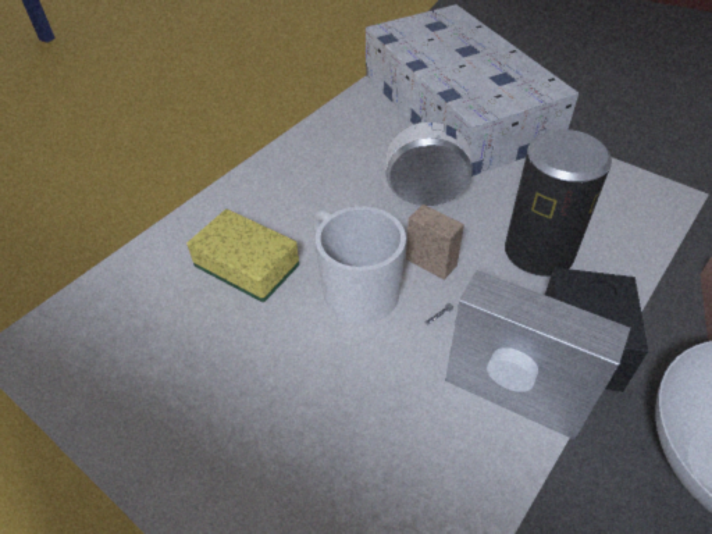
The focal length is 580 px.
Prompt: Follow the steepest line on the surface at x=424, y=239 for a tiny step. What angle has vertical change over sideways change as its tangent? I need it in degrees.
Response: 90

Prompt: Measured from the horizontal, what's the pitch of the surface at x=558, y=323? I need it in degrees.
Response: 0

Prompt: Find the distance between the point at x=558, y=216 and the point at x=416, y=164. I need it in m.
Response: 0.149

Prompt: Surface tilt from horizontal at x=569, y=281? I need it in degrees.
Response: 0

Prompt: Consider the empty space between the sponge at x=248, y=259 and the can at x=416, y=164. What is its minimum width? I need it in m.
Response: 0.118

